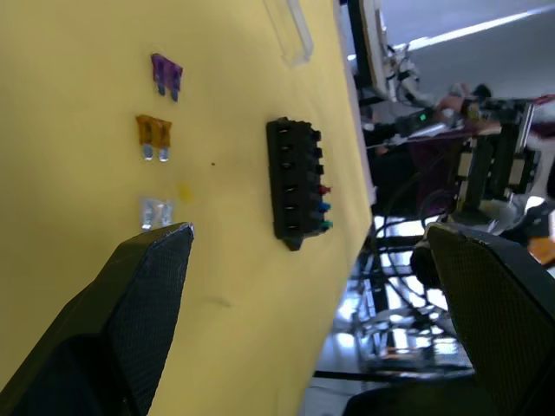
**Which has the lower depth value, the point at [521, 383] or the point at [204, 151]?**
The point at [521, 383]

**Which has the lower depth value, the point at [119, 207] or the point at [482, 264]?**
The point at [482, 264]

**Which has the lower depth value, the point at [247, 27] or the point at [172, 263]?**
The point at [172, 263]

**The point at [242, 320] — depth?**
About 19.8 centimetres

